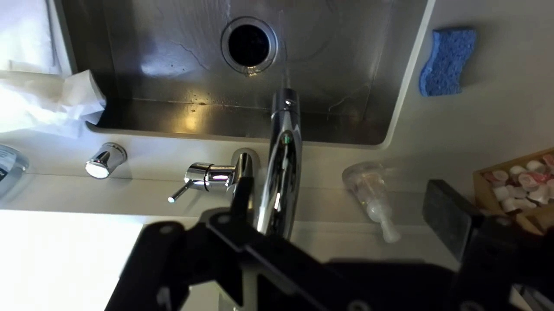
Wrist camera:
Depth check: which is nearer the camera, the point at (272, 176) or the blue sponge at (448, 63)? The point at (272, 176).
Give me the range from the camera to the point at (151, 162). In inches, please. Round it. 24in.
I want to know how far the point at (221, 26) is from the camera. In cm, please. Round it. 65cm.
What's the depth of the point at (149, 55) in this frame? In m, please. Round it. 0.67m.
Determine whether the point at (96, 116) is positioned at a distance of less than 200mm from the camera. No.
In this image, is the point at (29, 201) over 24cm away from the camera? Yes.
